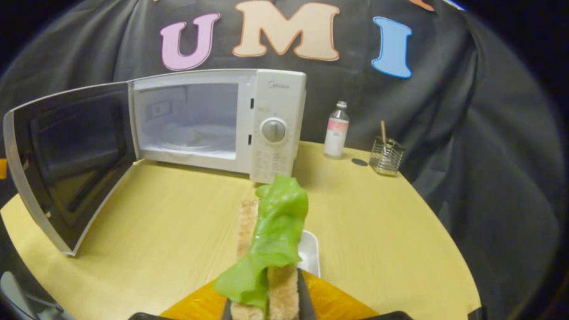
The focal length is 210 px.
- From the camera's point of view, which is nearer: the sandwich located at (268,261) or the microwave located at (217,120)?
- That would be the sandwich.
- From the camera's point of view, which is nearer: the spot at (240,275) or the spot at (160,181)?
- That would be the spot at (240,275).
- From the camera's point of view, which is nearer: the spot at (258,315) or the spot at (331,281)?
- That would be the spot at (258,315).
- From the camera's point of view, which is nearer: the spot at (273,255) or the spot at (229,116)?
- That would be the spot at (273,255).
- Is the spot at (294,107) at less than 45cm from the camera? Write 1 for yes and 0 for no.
- 1
